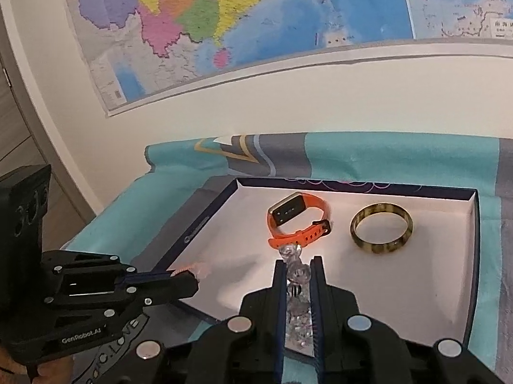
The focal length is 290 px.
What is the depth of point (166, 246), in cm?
36.2
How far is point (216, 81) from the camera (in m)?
0.433
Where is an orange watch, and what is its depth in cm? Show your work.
Location: (289, 207)
Edge pixels: (267, 222), (329, 217)
Size in the image = sqrt((329 - 267)**2 + (222 - 217)**2) = 62 px
Real size ~ 6.7 cm
Depth = focal length * real size / size in the image = 290 * 6.7 / 62 = 31.3 cm
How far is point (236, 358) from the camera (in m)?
0.069
